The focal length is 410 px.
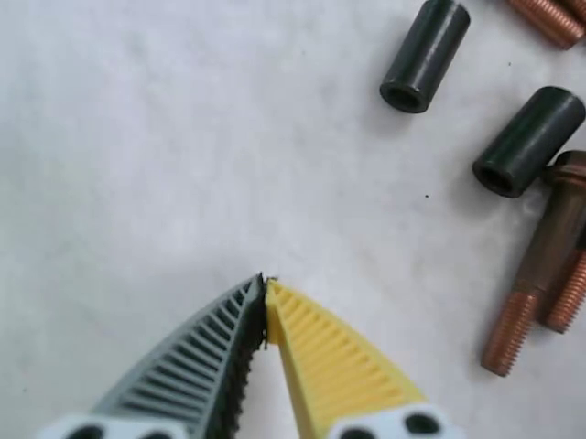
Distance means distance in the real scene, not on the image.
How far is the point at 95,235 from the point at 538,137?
6.14 inches

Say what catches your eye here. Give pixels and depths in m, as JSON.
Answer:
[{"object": "bolt", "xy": [540, 265], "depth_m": 0.134}]

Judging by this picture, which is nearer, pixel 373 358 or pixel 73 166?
pixel 373 358

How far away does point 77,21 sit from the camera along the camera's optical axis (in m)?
0.168

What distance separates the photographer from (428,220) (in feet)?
0.474

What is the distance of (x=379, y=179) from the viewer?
0.148 m

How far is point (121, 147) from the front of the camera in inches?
6.19

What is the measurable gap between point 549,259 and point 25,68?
0.207m

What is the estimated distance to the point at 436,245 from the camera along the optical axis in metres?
0.143

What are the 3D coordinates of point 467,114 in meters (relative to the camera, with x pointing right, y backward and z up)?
(0.062, -0.149, 0.039)

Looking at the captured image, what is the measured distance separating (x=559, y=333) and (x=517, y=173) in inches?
2.10

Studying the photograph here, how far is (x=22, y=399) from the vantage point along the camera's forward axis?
14.7cm

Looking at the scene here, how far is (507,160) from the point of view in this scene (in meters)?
0.132

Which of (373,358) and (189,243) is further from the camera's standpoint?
(189,243)

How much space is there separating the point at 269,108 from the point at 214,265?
0.203 feet

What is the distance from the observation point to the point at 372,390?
8.9cm

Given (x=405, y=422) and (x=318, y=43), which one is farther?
(x=318, y=43)

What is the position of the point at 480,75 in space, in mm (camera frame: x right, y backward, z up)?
(68, -150, 53)
